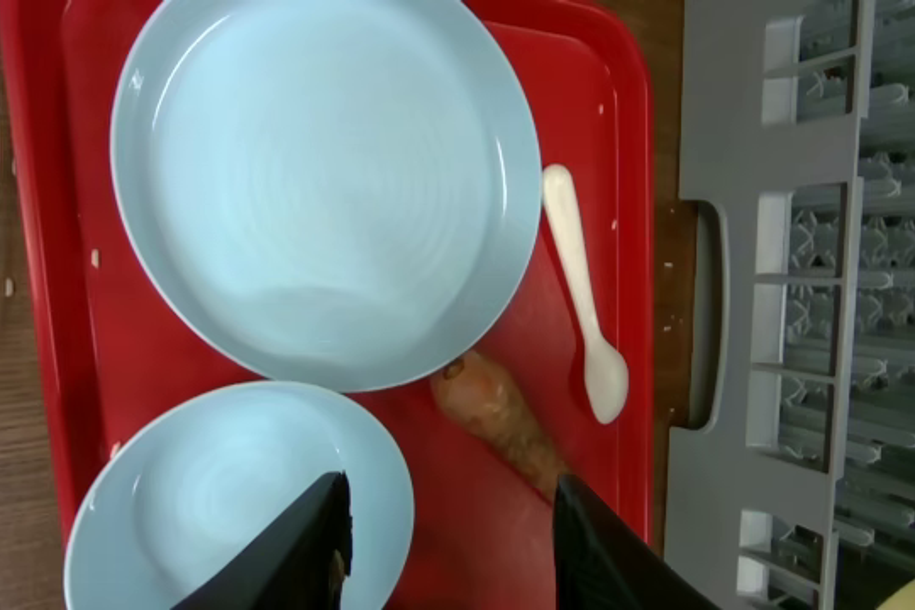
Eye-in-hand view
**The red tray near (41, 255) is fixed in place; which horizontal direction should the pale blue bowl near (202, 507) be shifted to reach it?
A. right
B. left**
B. left

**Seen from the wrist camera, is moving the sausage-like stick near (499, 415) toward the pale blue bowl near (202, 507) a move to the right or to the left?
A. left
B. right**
A. left

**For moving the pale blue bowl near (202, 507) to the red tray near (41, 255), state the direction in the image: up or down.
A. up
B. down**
A. up

